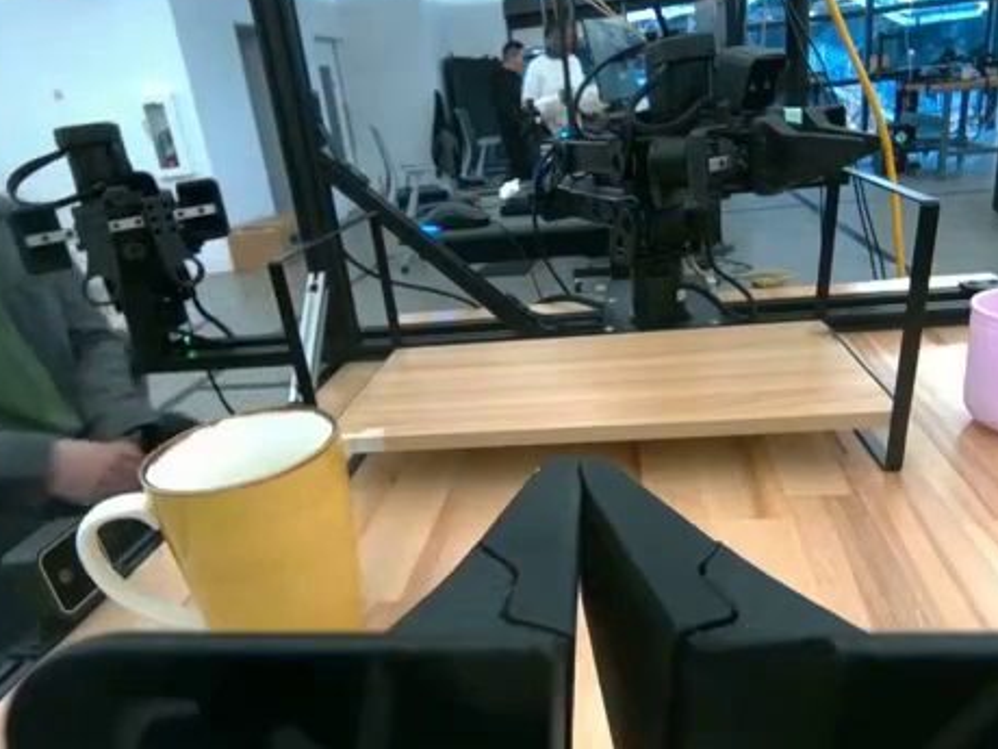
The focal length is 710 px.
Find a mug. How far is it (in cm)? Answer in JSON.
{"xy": [246, 500], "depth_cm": 31.3}
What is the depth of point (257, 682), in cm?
3.5
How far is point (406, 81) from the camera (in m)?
5.169
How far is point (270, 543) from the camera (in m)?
0.324
